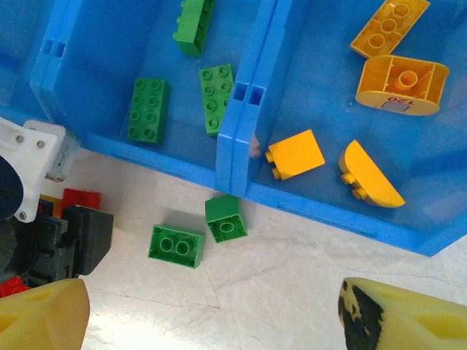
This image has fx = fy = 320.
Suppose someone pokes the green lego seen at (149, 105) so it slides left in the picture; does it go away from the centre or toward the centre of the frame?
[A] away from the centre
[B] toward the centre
A
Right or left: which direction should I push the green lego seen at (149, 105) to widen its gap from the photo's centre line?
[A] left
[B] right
A
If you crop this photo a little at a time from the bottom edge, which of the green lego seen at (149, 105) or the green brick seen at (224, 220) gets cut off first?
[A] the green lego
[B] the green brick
B
